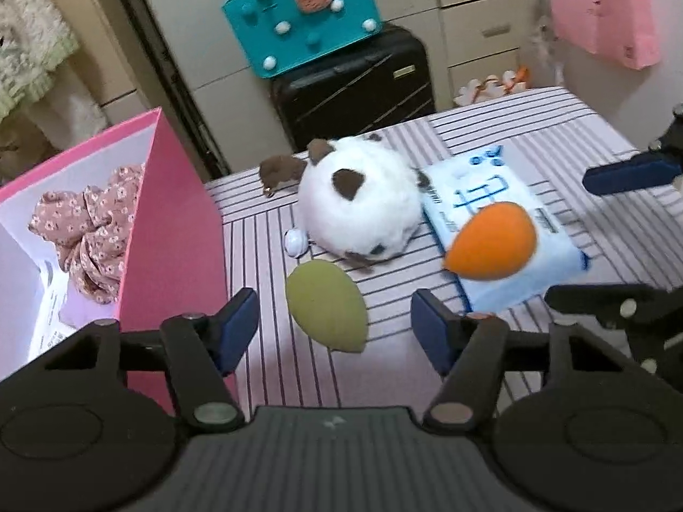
<question>Pushing the white plush ball over toward the orange sponge at <492, 246>: left or right, camera view?</question>
<answer>Right</answer>
<question>With the least rotation, the arm should get the pink box at <176, 215> off the edge of the image. Should the camera yaw right or left?</question>
<answer>Right</answer>
<question>To push the orange sponge at <492, 246> away from the white plush ball, should I put my hand on the left or right side of the orange sponge at <492, 246>, as seen from the camera?</question>
<answer>Left</answer>
